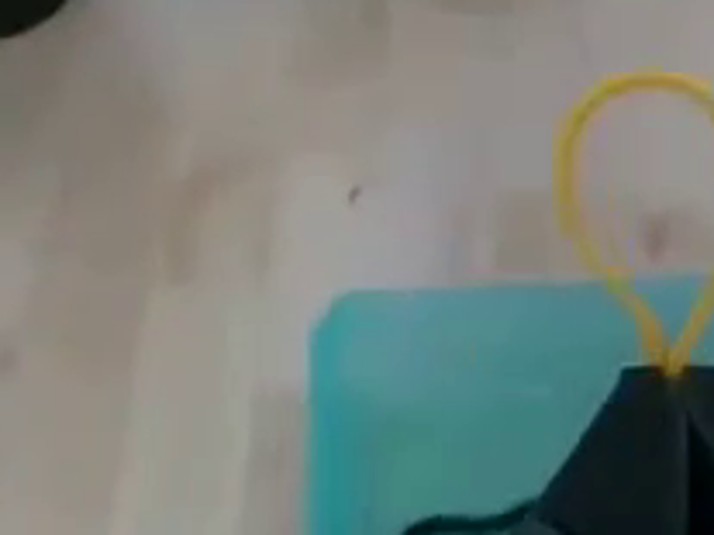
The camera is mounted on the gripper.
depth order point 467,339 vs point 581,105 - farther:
point 581,105
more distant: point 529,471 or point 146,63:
point 146,63
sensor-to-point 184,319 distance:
46.5 centimeters
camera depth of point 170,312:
46.8 centimeters
